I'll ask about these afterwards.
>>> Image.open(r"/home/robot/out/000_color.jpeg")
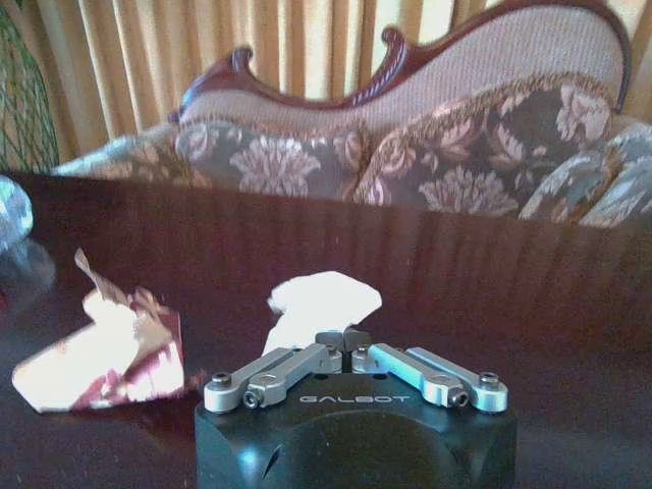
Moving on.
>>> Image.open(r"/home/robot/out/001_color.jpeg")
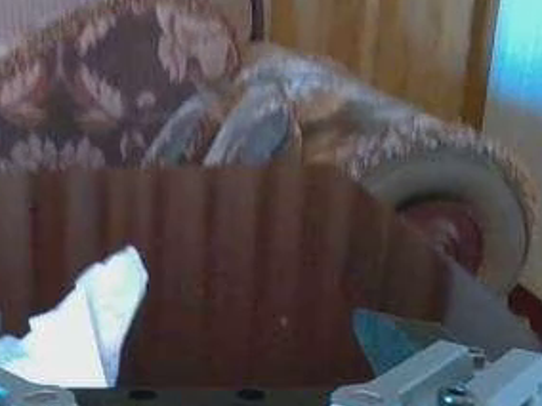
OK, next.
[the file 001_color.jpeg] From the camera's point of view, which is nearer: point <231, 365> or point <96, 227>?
Point <231, 365>.
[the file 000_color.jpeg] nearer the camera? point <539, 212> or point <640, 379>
Point <640, 379>.
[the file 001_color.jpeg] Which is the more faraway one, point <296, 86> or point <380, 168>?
Point <296, 86>.
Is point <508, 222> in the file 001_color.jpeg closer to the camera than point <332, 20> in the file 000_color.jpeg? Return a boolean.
True
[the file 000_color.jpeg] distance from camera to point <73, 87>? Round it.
Approximately 7 ft.
